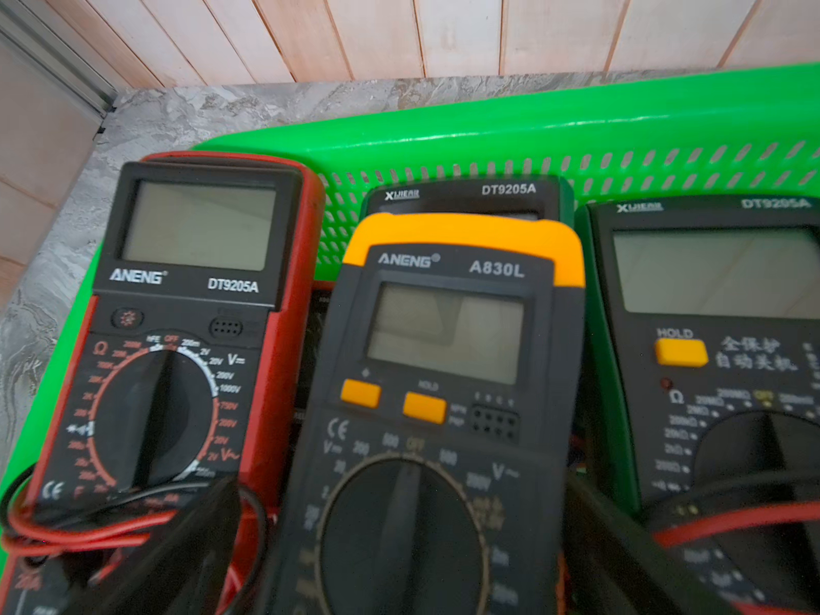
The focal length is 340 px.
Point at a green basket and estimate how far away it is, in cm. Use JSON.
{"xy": [797, 129], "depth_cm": 11.7}
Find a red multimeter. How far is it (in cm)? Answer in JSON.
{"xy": [176, 408], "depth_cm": 12.4}
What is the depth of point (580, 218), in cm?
14.4
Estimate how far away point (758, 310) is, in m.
0.11
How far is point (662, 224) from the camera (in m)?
0.13
